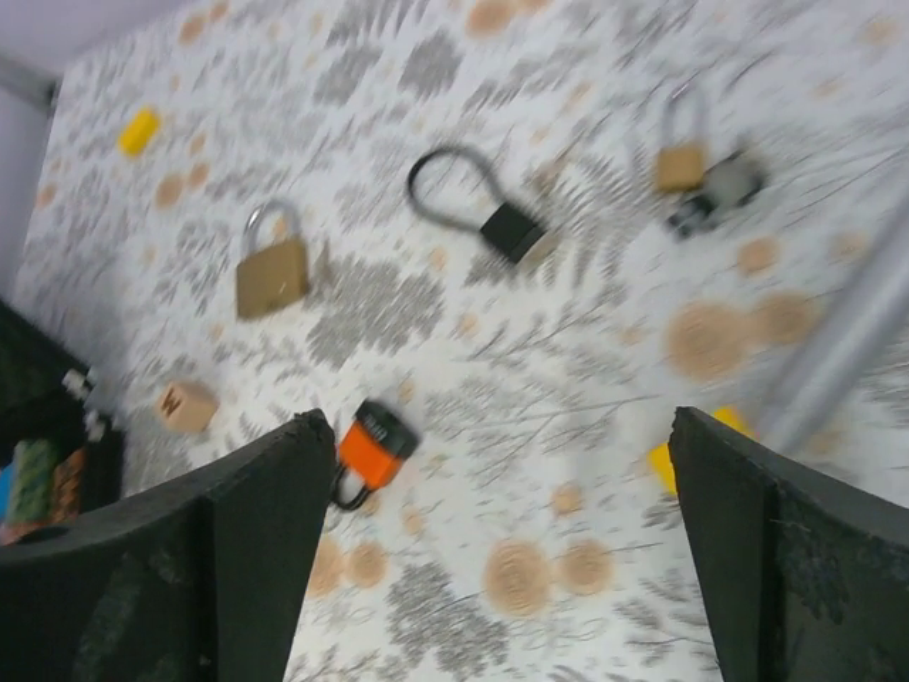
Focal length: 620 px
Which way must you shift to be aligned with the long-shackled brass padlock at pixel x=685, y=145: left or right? right
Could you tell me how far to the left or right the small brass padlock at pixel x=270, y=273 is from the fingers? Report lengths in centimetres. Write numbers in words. left by eighteen centimetres
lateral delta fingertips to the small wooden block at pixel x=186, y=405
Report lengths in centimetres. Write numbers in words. left by twenty-four centimetres
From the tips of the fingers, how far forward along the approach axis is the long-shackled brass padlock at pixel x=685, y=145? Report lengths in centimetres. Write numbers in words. twenty-five centimetres
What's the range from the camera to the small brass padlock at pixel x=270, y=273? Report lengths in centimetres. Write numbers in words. forty-eight centimetres
